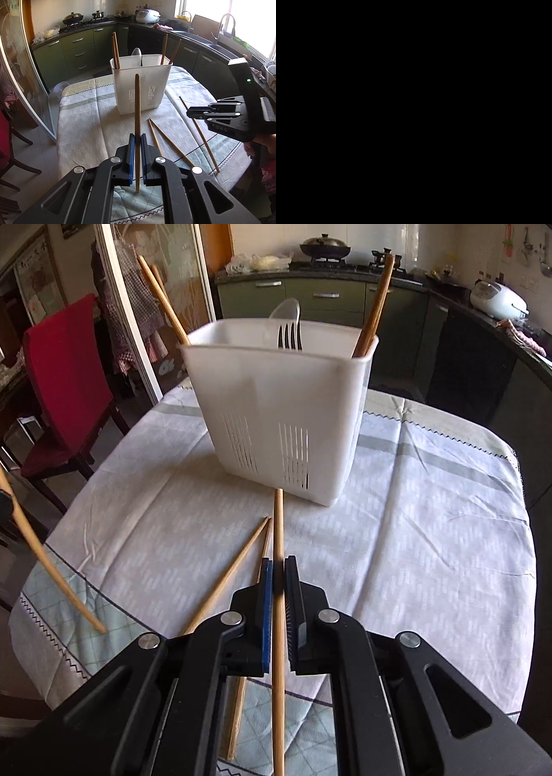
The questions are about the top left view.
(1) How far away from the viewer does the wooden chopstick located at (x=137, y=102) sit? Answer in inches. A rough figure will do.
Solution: 5 inches
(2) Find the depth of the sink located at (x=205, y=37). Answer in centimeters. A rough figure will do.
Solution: 100 centimeters
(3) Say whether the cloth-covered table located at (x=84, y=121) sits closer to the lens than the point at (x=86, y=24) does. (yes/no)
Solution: yes
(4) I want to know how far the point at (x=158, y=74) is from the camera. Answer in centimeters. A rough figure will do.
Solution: 27 centimeters
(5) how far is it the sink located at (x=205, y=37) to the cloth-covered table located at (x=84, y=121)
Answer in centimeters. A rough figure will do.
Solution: 147 centimeters
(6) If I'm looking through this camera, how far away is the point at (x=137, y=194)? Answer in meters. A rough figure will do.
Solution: 0.21 meters
